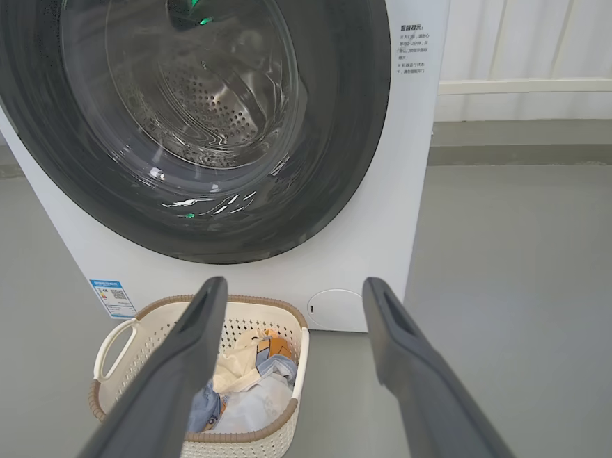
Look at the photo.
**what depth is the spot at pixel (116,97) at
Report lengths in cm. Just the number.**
43.7

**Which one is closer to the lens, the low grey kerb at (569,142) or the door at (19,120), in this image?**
door

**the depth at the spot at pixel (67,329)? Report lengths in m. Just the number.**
0.670

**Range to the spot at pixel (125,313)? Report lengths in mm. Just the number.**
641

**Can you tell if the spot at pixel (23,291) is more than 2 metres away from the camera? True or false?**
false

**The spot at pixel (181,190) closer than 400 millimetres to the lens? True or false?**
false

